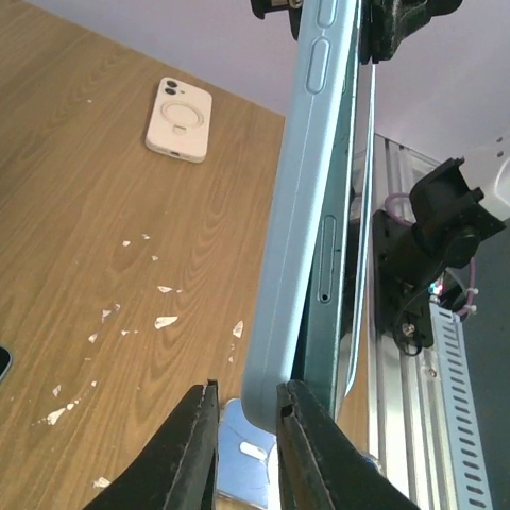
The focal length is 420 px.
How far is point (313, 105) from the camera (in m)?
0.098
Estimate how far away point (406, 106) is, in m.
0.680
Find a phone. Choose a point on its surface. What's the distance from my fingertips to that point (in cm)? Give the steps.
Where the fingertips would meet: at (246, 408), depth ≈ 9.5 cm
Phone: at (182, 111), depth ≈ 55.1 cm
Ahead = object depth - fingertip depth = 55.1 - 9.5 = 45.6 cm
Right of the fingertips ≈ -8.1 cm
Down from the fingertips ≈ -23.1 cm
Straight-line distance = sqrt(ahead^2 + right^2 + down^2) = sqrt(45.6^2 + (-8.1)^2 + (-23.1)^2) = 51.8 cm
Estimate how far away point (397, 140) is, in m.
0.728
